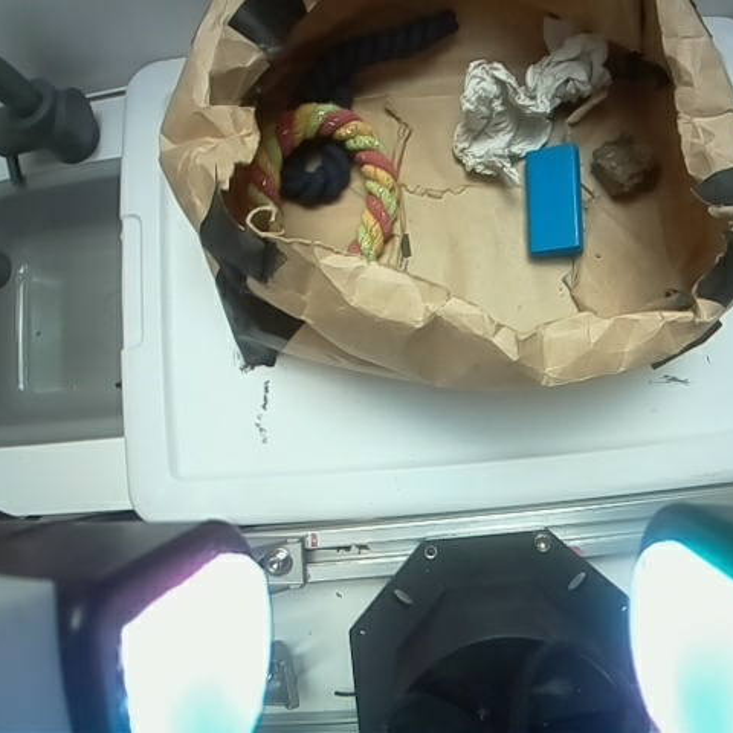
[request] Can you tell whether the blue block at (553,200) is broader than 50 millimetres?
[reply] no
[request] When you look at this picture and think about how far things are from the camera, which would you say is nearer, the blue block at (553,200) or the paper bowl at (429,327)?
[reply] the paper bowl
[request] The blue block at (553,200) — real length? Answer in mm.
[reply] 64 millimetres
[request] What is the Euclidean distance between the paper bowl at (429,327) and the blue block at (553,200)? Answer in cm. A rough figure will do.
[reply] 14 centimetres
